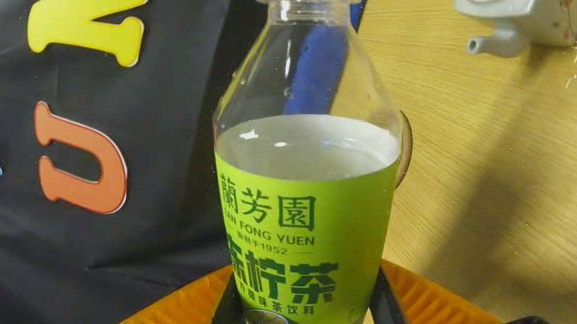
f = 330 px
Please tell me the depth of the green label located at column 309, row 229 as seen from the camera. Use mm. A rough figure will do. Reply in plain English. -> The depth of the green label located at column 309, row 229 is 86 mm.
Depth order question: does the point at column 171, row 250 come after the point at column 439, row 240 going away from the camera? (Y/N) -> Y
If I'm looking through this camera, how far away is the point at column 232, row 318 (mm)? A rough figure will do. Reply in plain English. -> The distance from the camera to the point at column 232, row 318 comes out to 112 mm.
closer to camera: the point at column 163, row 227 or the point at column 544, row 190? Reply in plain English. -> Depth-wise, of the point at column 163, row 227 and the point at column 544, row 190, the nearer is the point at column 544, row 190.
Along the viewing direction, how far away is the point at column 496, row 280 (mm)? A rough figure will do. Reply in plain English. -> The point at column 496, row 280 lies at roughly 151 mm from the camera.
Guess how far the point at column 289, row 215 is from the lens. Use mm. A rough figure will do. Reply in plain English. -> Looking through the camera, the point at column 289, row 215 is about 85 mm away.
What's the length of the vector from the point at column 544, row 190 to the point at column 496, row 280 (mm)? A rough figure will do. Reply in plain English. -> The point at column 544, row 190 and the point at column 496, row 280 are 67 mm apart.
